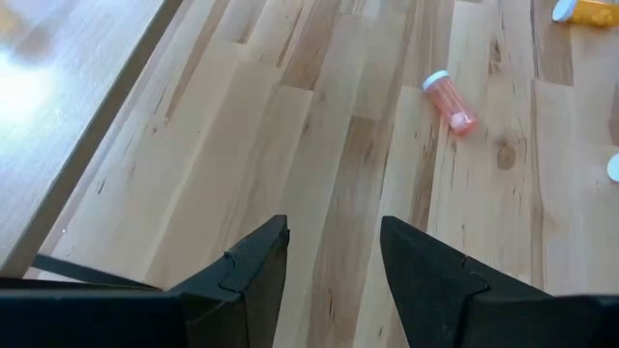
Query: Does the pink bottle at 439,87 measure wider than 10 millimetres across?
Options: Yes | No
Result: Yes
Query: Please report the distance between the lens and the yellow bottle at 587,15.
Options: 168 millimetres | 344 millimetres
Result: 344 millimetres
